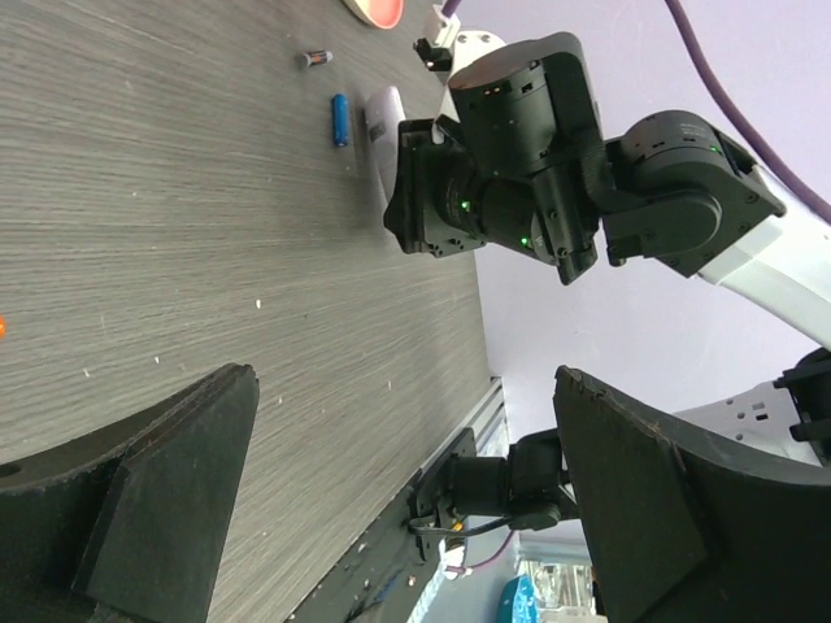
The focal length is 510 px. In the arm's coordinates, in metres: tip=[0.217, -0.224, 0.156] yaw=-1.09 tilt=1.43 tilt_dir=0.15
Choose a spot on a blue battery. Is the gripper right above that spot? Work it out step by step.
Blue battery: pixel (339, 103)
Spot straight below the gripper: (81, 407)
Error right in the picture: about 0.147 m
Error up in the picture: about 0.265 m
Picture right, in the arm's axes = (cos(yaw), sin(yaw)) = (cos(-1.09), sin(-1.09)) = (0.462, -0.887)
Picture up, in the arm's axes = (-sin(yaw), cos(yaw)) = (0.887, 0.462)
Move = error right * picture right + error up * picture up = 0.147 * (0.462, -0.887) + 0.265 * (0.887, 0.462) = (0.303, -0.008) m
Goal = tip + move = (0.217, -0.224) + (0.303, -0.008) = (0.520, -0.232) m
Length of the move = sqrt(0.303^2 + (-0.008)^2) = 0.303 m
Lined up (within 0.02 m)? 0.303 >= 0.02, so no
